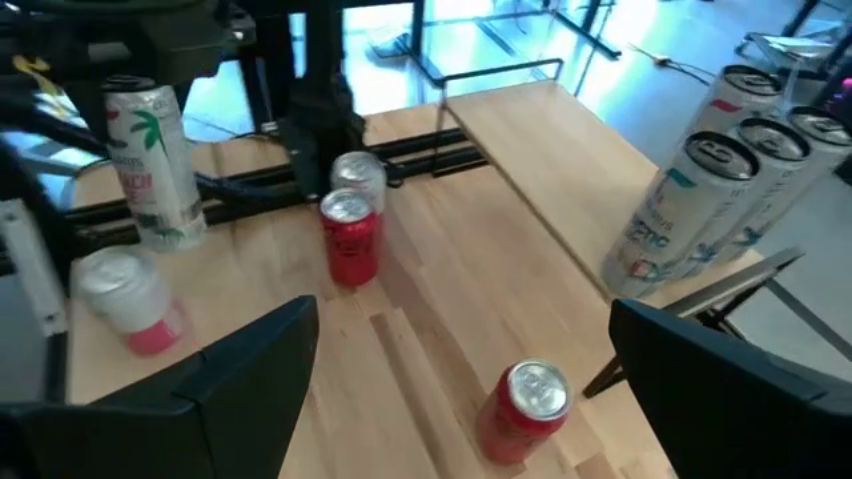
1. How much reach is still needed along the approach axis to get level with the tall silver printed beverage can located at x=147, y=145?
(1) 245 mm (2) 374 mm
(1) 245 mm
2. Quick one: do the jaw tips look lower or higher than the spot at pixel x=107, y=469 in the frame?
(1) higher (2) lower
(1) higher
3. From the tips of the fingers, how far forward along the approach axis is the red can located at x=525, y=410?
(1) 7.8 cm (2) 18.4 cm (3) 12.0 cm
(2) 18.4 cm
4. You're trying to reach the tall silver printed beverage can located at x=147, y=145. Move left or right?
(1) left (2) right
(1) left
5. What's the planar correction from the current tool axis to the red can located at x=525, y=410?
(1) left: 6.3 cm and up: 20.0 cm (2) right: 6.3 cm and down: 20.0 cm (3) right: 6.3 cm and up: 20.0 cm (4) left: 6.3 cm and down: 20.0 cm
(2) right: 6.3 cm and down: 20.0 cm
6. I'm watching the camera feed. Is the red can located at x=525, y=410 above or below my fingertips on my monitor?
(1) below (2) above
(1) below
